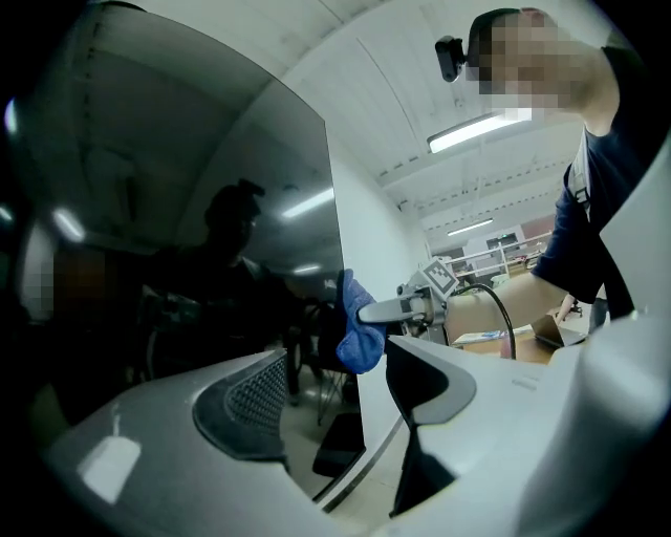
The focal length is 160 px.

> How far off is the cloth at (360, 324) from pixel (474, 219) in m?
Roughly 5.04 metres.
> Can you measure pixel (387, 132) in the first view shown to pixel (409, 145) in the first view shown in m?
Best guess: 0.36 metres.
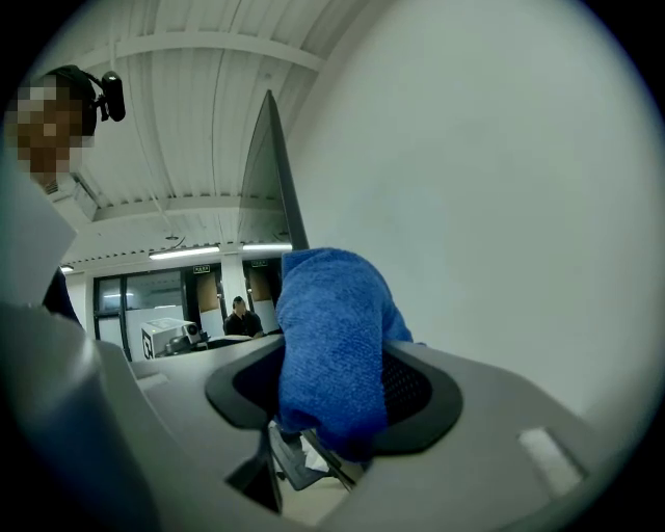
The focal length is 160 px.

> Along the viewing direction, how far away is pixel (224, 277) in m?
Pixel (224, 277) sits about 2.96 metres away.
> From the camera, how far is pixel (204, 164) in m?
Its depth is about 1.24 metres.
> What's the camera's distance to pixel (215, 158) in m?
Its depth is about 1.24 metres.
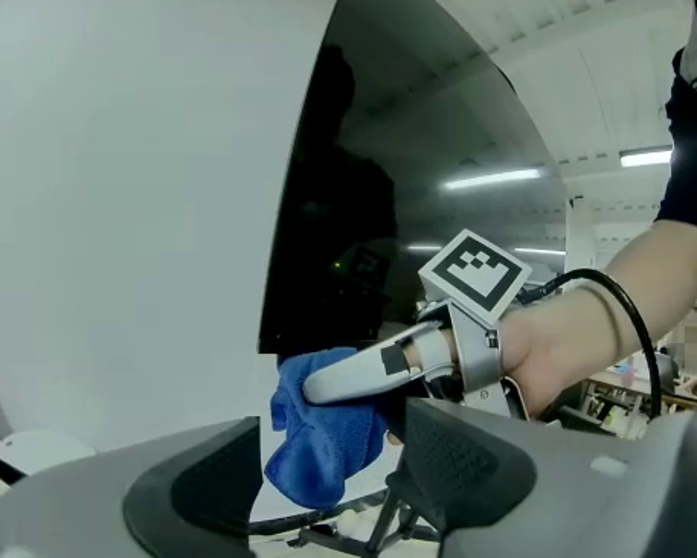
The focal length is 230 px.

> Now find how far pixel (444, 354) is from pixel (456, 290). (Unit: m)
roughly 0.05 metres
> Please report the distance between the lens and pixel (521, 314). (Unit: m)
Around 0.15 metres.
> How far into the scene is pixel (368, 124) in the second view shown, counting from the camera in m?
Somewhere near 0.53 metres.
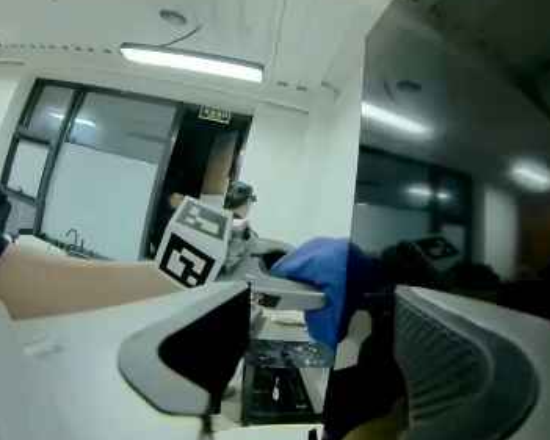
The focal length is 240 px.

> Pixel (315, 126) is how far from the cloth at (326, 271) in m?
I get 2.33 metres.
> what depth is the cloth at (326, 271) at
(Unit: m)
Approximately 0.25 metres.
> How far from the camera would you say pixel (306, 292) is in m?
About 0.26 metres from the camera.
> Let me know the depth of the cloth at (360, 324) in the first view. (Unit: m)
I'd say 0.20 metres.
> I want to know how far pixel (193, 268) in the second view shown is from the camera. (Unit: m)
It's roughly 2.72 metres from the lens.
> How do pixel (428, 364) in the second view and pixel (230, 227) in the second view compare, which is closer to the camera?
Pixel (428, 364) in the second view is closer.
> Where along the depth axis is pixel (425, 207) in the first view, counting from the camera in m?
2.98 metres, roughly.
